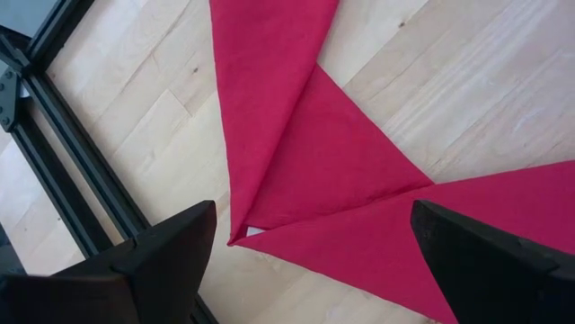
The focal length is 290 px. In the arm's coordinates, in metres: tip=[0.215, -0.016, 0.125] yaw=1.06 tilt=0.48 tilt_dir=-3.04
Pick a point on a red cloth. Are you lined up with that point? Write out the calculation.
Red cloth: pixel (326, 184)
Going straight down, the gripper lands at: (350, 194)
Gap right in the picture ≈ -0.020 m
Gap up in the picture ≈ 0.008 m
Picture right, in the arm's axes = (cos(yaw), sin(yaw)) = (cos(1.06), sin(1.06)) = (0.489, 0.872)
Picture up, in the arm's axes = (-sin(yaw), cos(yaw)) = (-0.872, 0.489)
Move = gap right × picture right + gap up × picture up = -0.020 × (0.489, 0.872) + 0.008 × (-0.872, 0.489) = (-0.017, -0.014) m
New position = tip + move = (0.215, -0.016) + (-0.017, -0.014) = (0.198, -0.030) m
Distance to move = √((-0.017)² + (-0.014)²) = 0.022 m
Lined up (within 0.02 m)? 0.022 ≥ 0.02, so no
